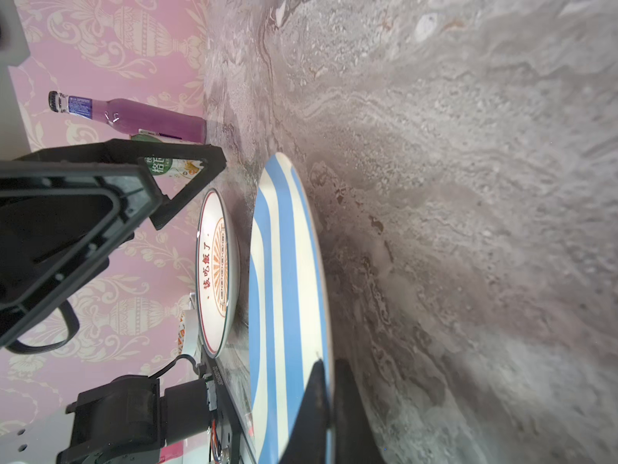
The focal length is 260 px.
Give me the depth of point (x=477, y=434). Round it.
The depth is 9 centimeters.
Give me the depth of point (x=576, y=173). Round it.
The depth is 6 centimeters.
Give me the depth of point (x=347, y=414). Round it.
The depth is 7 centimeters.
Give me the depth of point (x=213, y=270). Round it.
The depth is 41 centimeters.
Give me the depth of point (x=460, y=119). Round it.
The depth is 9 centimeters.
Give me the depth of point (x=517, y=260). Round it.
The depth is 8 centimeters.
